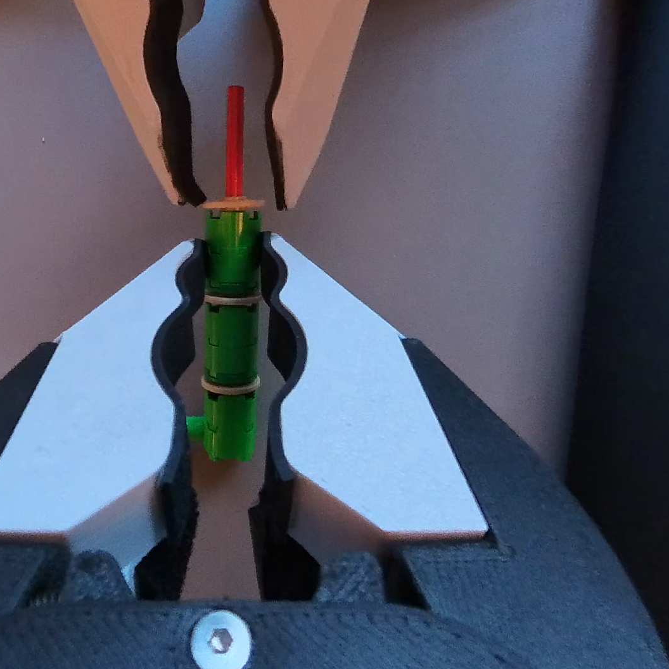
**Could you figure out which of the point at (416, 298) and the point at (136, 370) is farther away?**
the point at (416, 298)

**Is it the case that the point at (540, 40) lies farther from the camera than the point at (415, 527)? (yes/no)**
yes

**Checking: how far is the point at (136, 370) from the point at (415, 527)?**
roughly 49 millimetres

